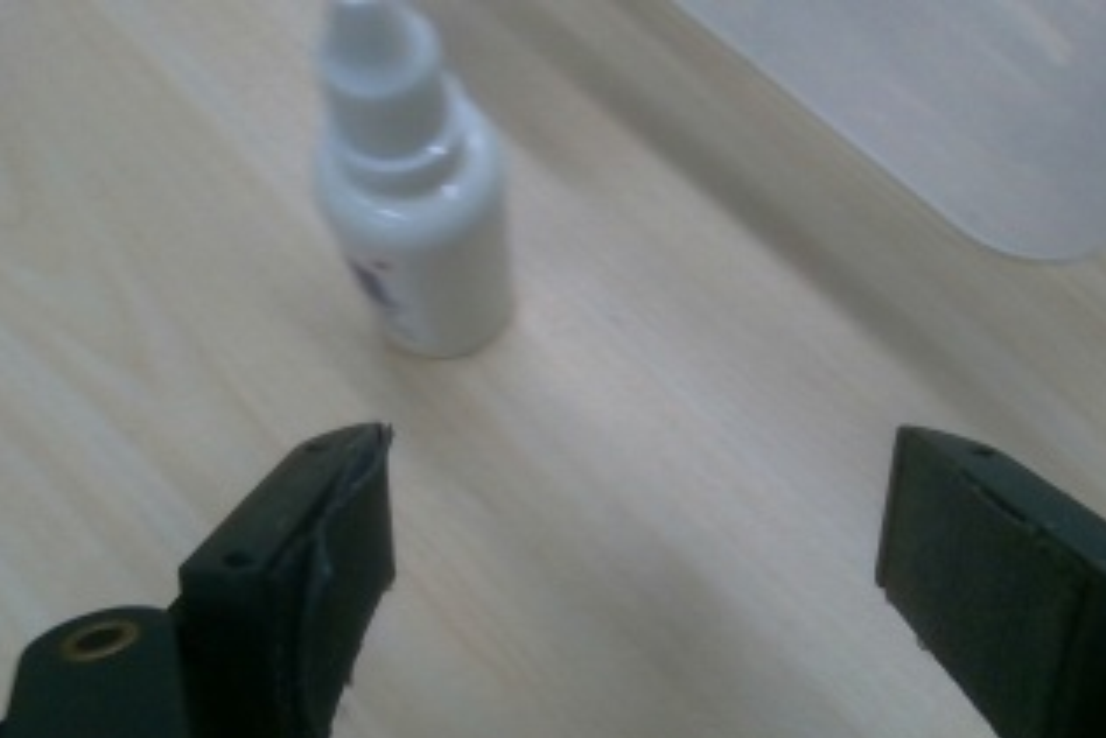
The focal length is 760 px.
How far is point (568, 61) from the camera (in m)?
0.184
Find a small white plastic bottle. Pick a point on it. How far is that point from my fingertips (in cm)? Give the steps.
Where the fingertips would meet: pixel (625, 463), depth ≈ 11.2 cm
Small white plastic bottle: pixel (411, 166), depth ≈ 11.1 cm
Ahead = object depth - fingertip depth = 11.1 - 11.2 = -0.1 cm
Right of the fingertips ≈ -3.1 cm
Down from the fingertips ≈ -4.4 cm
Straight-line distance = sqrt(ahead^2 + right^2 + down^2) = sqrt((-0.1)^2 + (-3.1)^2 + (-4.4)^2) = 5.4 cm
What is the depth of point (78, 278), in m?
0.164
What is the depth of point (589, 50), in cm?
18.5
